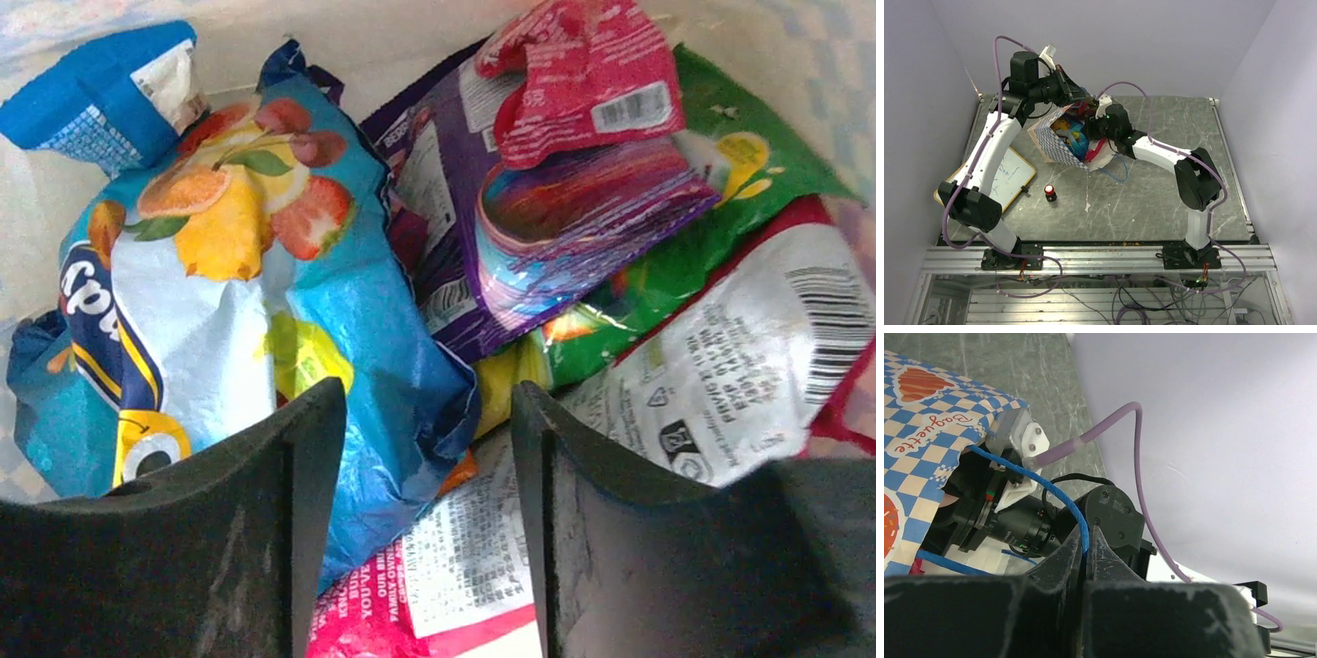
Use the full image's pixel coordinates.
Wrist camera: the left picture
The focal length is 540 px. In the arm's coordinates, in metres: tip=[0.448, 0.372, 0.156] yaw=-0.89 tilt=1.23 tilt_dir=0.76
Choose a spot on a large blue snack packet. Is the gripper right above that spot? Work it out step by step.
Large blue snack packet: pixel (246, 315)
Spot straight below the gripper: (457, 404)
Gap right in the picture ≈ -0.062 m
Gap up in the picture ≈ 0.026 m
Picture right, in the arm's axes = (cos(yaw), sin(yaw)) = (cos(-0.89), sin(-0.89)) = (0.629, -0.777)
Picture up, in the arm's axes = (-sin(yaw), cos(yaw)) = (0.777, 0.629)
Move = gap right * picture right + gap up * picture up = -0.062 * (0.629, -0.777) + 0.026 * (0.777, 0.629) = (-0.019, 0.065) m
Goal = tip + move = (0.448, 0.372) + (-0.019, 0.065) = (0.429, 0.437) m
Distance to move = sqrt((-0.019)^2 + 0.065^2) = 0.068 m
Lined up (within 0.02 m)? 0.068 >= 0.02, so no
